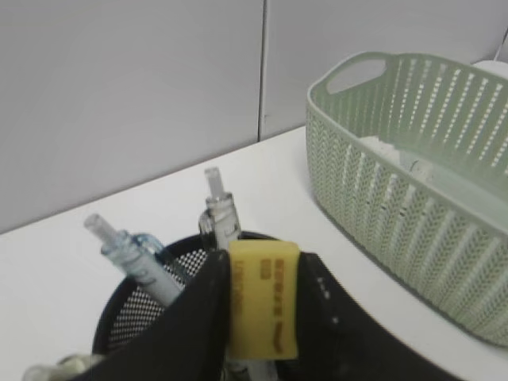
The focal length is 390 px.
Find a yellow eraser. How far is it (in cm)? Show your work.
Position in the image: (263, 265)
Edges: (231, 299), (295, 299)
Size in the image = 295 - 231 = 64 px
Real size ~ 1.7 cm
Depth = focal length * real size / size in the image = 390 * 1.7 / 64 = 10.4 cm
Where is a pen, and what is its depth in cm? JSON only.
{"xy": [128, 254], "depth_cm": 12.5}
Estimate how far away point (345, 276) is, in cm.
25.5
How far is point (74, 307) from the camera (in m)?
0.226
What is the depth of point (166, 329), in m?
0.077
